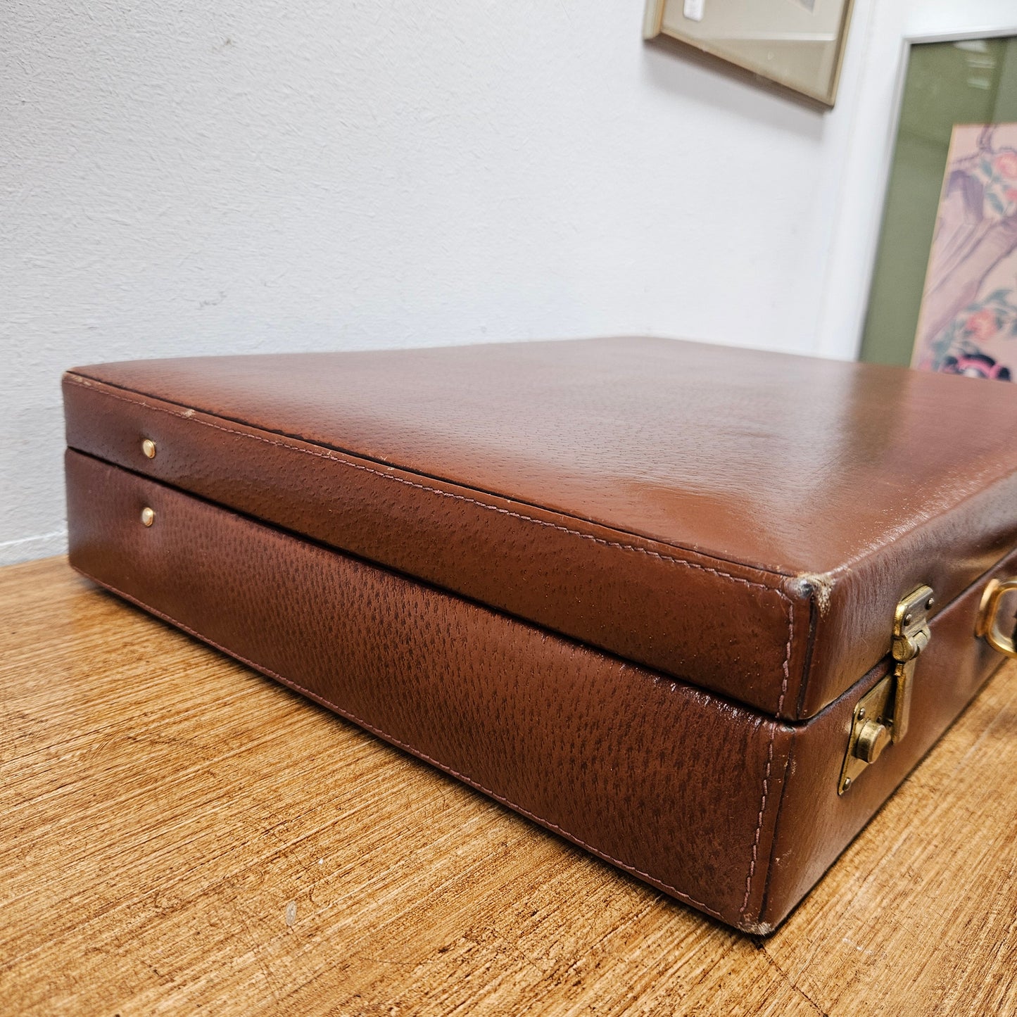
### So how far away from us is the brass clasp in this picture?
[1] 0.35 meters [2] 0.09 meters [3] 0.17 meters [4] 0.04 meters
1

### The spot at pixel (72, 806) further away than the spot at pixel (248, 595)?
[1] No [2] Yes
1

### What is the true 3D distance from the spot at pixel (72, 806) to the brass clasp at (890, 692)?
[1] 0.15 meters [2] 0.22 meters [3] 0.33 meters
2

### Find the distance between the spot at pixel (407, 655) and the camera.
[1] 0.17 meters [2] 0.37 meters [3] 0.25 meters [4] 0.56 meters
2

